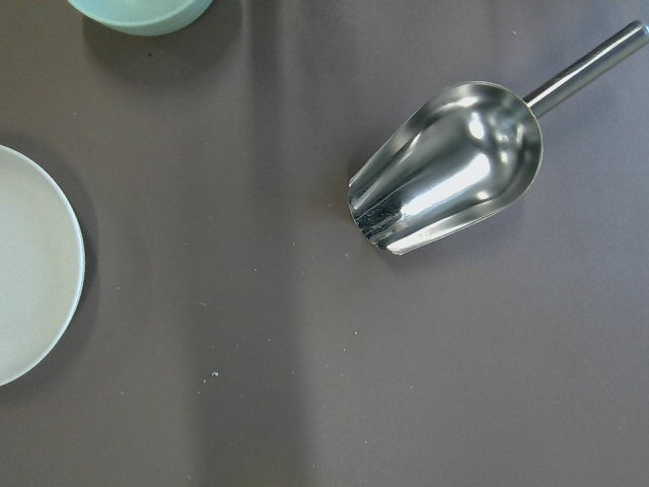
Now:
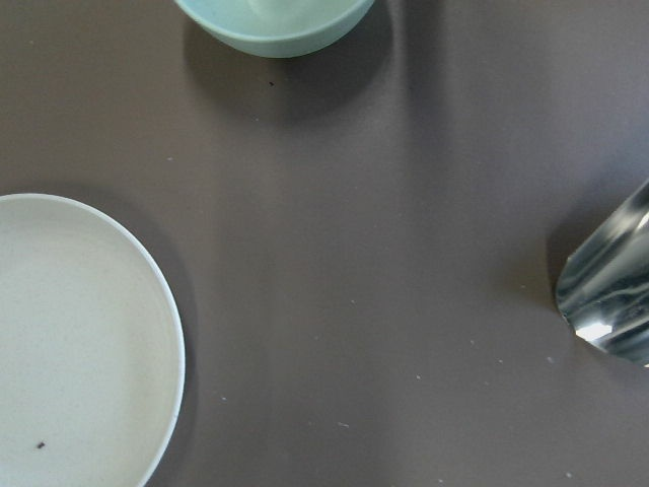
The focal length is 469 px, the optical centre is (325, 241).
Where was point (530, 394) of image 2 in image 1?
[333, 279]
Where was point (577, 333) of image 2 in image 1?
[365, 236]
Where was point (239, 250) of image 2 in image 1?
[127, 181]
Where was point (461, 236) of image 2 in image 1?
[288, 169]
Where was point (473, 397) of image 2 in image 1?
[293, 282]
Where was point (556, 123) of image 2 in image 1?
[358, 84]
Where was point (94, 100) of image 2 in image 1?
[15, 68]
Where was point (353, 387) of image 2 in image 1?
[210, 278]
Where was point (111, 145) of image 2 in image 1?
[29, 103]
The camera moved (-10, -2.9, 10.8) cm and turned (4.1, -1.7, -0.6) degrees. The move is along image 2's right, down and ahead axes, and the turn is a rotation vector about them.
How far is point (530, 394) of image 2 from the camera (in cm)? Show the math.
Match in image 1: (333, 279)
Lens distortion: small
Without the rotation = (333, 279) rotated by (-4.1, 1.7, 0.6) degrees = (346, 313)
Parallax in x = 346 - 530 = -184 px
Pixels from centre = 346 - 325 = 21 px
Depth = (focal length * move right - pixels from centre * move ahead) / parallax = (469 * (-10) - 21 * 10.8) / (-184) = (-4690 - 226.8) / (-184) = -4916.8 / (-184) = 26.7 cm
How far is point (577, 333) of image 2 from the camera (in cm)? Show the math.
Match in image 1: (365, 236)
Lens distortion: small
Without the rotation = (365, 236) rotated by (-4.1, 1.7, 0.6) degrees = (379, 270)
Parallax in x = 379 - 577 = -198 px
Pixels from centre = 379 - 325 = 54 px
Depth = (focal length * move right - pixels from centre * move ahead) / parallax = (469 * (-10) - 54 * 10.8) / (-198) = (-4690 - 583.2) / (-198) = -5273.2 / (-198) = 26.6 cm
